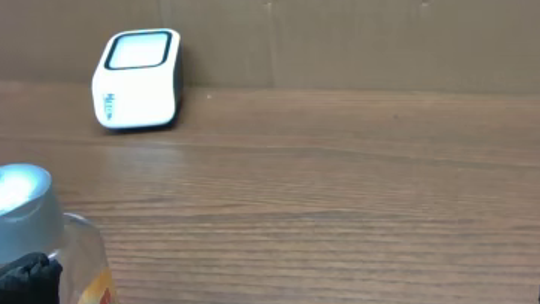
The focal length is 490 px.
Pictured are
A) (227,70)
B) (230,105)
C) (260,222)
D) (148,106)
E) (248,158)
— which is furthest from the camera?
(227,70)

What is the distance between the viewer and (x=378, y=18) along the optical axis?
574 mm

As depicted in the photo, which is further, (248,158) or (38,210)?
(248,158)

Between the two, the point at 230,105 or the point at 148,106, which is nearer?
the point at 148,106

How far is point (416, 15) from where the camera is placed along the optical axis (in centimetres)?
56.1

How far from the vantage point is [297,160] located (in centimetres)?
49.1

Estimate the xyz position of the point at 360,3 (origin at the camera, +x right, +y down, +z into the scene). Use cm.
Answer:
(11.1, -18.2, 57.1)

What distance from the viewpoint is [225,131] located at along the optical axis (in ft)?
1.821

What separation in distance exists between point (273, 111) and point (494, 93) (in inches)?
10.99

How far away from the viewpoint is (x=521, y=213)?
0.389m

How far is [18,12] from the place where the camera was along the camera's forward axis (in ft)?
2.301

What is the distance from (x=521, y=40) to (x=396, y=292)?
37.7 cm

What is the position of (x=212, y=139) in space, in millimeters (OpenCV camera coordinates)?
(-62, -15, 544)

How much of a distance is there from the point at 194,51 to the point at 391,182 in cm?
34.8

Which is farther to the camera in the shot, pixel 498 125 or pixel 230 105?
pixel 230 105

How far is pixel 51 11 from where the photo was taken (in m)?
0.687

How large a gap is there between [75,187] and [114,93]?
116 millimetres

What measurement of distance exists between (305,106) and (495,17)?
0.826 feet

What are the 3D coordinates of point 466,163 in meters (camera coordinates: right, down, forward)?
(0.191, 0.011, 0.458)

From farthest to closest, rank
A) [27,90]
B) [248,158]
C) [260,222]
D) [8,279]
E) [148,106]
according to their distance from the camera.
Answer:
[27,90] → [148,106] → [248,158] → [260,222] → [8,279]

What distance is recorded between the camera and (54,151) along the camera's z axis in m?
0.550

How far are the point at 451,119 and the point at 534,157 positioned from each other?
0.105 metres

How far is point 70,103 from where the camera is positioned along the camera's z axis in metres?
0.664
